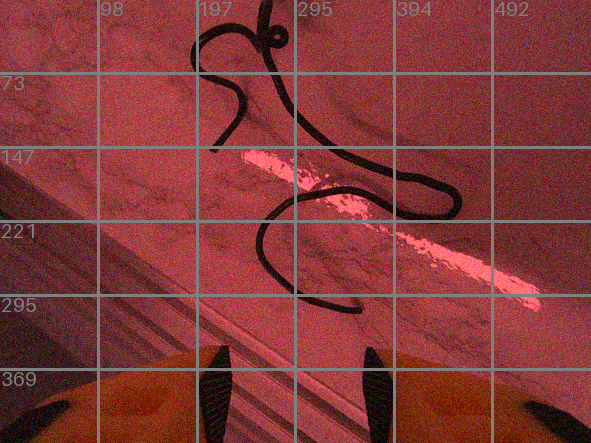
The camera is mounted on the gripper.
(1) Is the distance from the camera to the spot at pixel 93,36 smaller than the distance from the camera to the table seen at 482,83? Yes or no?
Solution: No.
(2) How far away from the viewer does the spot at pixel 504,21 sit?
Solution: 10.2 cm.
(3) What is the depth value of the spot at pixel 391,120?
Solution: 12.4 cm.
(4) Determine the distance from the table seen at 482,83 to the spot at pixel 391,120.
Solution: 2.9 cm.
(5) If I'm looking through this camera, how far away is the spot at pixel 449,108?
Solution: 11.5 cm.
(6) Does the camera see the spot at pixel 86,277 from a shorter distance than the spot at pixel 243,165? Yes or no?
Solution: No.
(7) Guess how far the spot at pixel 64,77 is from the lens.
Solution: 19.2 cm.
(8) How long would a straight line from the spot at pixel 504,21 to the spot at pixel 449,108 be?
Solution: 2.6 cm.
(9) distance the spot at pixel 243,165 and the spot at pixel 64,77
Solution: 11.8 cm.
